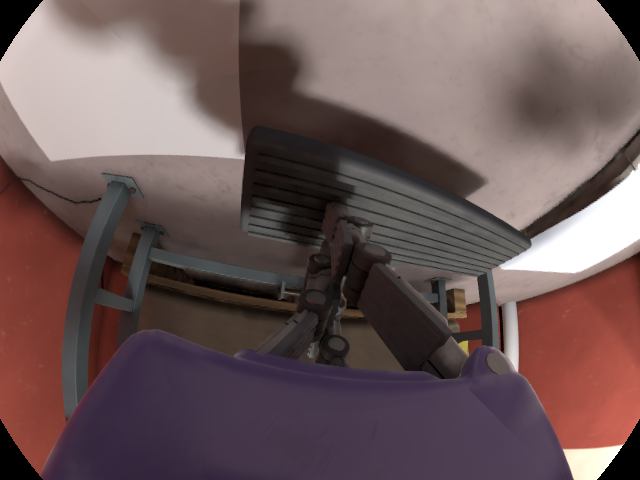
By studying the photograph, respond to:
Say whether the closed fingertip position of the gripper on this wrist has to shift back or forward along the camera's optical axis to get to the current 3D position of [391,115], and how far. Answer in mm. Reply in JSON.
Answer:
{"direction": "forward", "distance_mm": 45}

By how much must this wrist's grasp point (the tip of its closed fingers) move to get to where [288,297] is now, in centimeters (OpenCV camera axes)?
(-17.6, 29.4, 100.7)

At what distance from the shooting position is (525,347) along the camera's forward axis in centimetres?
118.8

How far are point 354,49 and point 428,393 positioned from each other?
0.689ft

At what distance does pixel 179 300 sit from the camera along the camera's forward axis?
52.2 centimetres

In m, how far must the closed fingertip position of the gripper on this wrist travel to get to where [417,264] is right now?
0.126

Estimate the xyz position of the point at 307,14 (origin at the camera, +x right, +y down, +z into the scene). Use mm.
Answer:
(-10, -172, 105)

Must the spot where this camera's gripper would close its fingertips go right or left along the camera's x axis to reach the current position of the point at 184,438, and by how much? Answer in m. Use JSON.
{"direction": "left", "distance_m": 0.022}

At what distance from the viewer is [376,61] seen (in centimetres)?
14.0

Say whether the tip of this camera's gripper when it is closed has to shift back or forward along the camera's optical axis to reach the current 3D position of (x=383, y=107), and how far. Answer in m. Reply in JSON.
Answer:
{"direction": "forward", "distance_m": 0.038}

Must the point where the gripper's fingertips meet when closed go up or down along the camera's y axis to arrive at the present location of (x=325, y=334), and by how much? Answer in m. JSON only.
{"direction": "down", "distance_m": 0.036}

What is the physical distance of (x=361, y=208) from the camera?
0.482 ft

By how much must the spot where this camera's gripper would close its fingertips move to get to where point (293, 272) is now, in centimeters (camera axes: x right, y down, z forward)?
(-9.5, 9.3, 58.1)

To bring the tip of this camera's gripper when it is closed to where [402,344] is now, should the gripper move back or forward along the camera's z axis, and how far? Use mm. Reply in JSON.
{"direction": "back", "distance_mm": 89}

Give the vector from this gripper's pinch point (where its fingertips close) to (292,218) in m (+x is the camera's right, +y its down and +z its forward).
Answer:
(-0.026, -0.030, 0.011)

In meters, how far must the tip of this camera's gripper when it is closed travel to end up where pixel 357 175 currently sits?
0.059

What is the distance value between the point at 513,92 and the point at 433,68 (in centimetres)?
9.5

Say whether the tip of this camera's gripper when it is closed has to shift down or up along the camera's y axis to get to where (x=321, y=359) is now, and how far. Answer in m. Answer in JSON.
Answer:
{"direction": "down", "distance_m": 0.046}

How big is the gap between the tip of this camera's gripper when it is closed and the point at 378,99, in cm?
16.0

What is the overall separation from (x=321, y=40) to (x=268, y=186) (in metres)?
0.132
